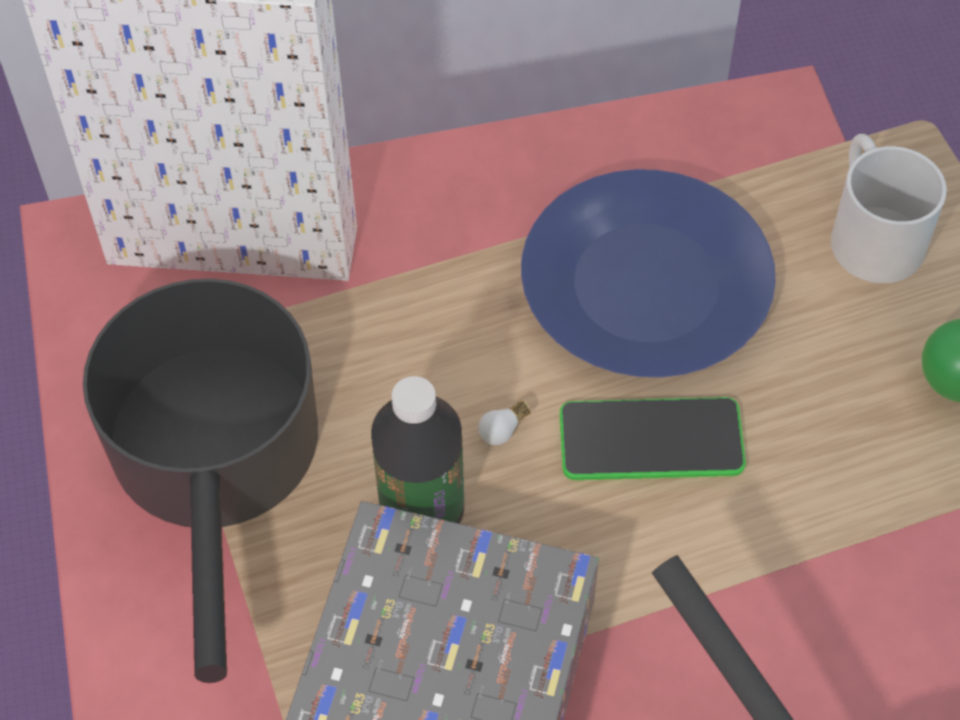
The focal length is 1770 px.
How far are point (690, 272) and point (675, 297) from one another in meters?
0.029

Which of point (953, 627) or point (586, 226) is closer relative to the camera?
point (953, 627)

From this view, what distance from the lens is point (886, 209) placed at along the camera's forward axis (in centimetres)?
151.0

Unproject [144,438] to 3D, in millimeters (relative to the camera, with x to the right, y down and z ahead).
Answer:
(-264, 62, 1396)

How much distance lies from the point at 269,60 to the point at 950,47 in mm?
1450

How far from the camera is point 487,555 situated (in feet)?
4.133

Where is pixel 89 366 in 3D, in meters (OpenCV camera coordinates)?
(-0.292, 0.005, 1.327)

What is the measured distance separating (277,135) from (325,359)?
204 mm

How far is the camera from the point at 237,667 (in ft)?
4.261

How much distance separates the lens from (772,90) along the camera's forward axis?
1588mm

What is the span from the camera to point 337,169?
1369mm

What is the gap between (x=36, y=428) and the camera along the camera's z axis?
2134mm

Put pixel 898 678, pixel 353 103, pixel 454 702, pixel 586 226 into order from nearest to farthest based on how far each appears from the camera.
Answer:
pixel 454 702 < pixel 898 678 < pixel 586 226 < pixel 353 103

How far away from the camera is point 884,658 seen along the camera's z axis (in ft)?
4.260

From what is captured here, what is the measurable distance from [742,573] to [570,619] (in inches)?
6.69

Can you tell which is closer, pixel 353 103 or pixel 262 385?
pixel 262 385

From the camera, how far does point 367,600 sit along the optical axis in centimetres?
124.2
